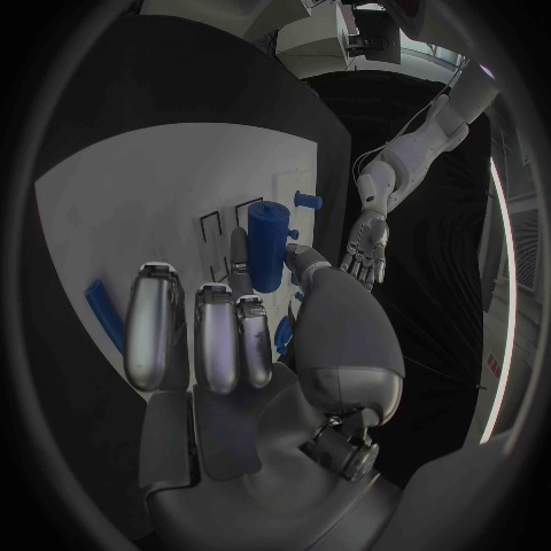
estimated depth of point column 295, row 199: 240 mm
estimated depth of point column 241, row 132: 137 mm
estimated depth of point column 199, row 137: 105 mm
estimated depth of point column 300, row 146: 229 mm
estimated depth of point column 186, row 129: 94 mm
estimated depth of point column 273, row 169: 191 mm
